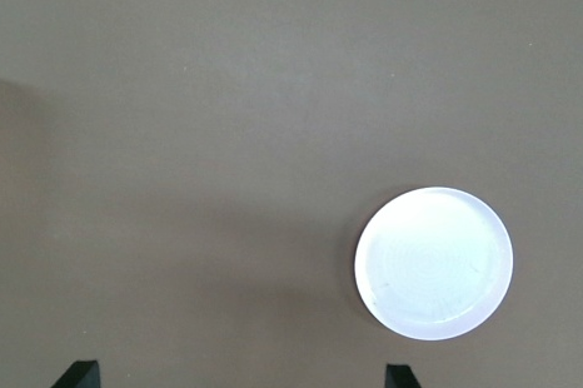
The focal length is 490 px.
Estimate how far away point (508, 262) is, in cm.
57.9
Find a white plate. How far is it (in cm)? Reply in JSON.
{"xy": [433, 259], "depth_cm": 58.7}
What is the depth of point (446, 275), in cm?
58.9
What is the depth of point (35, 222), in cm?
59.7
